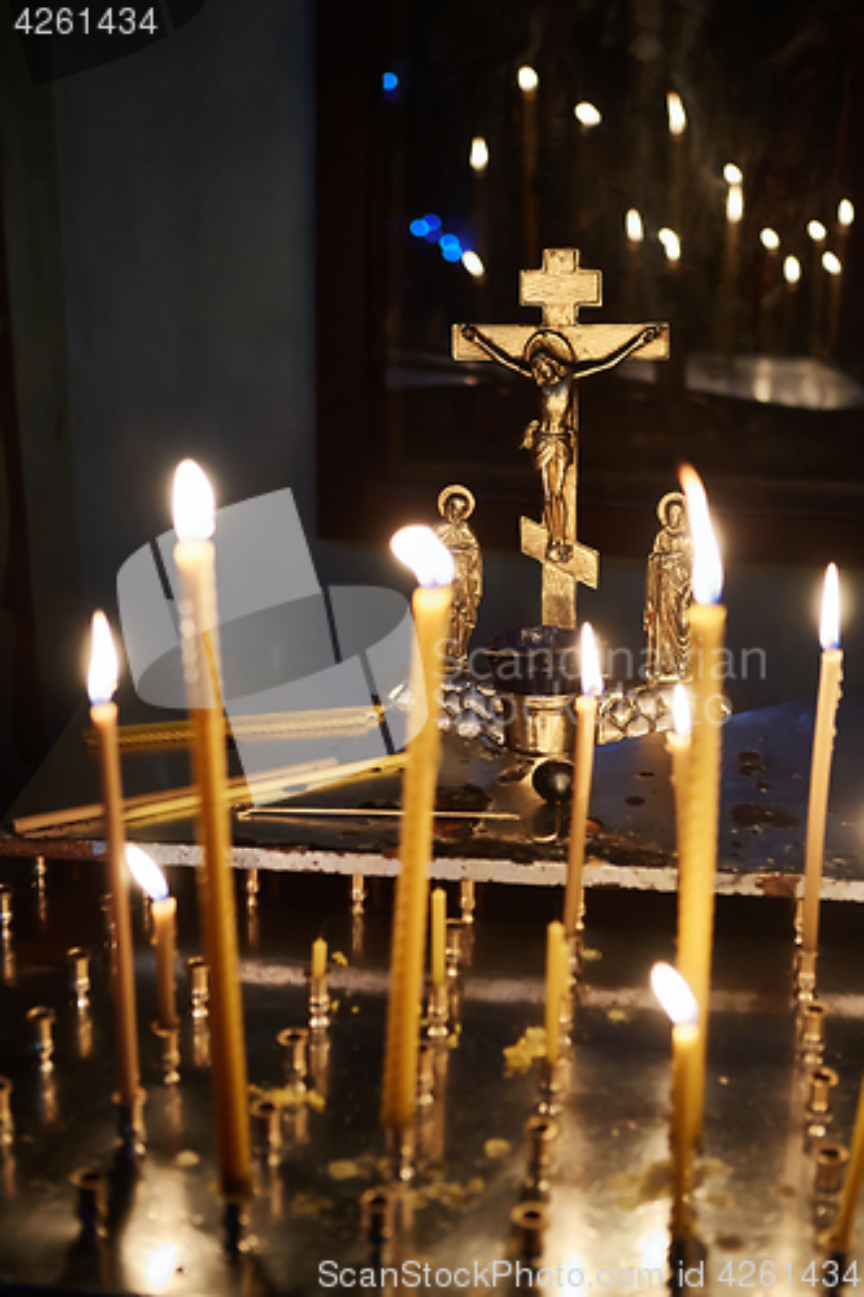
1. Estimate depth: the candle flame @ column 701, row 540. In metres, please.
0.553 metres.
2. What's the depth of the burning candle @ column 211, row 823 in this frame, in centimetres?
53.2 centimetres.
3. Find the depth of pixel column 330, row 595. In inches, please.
43.6 inches.
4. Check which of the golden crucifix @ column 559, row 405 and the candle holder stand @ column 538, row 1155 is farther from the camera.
The golden crucifix.
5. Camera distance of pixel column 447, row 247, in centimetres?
102.1 centimetres.
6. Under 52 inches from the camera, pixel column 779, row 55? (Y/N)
Y.
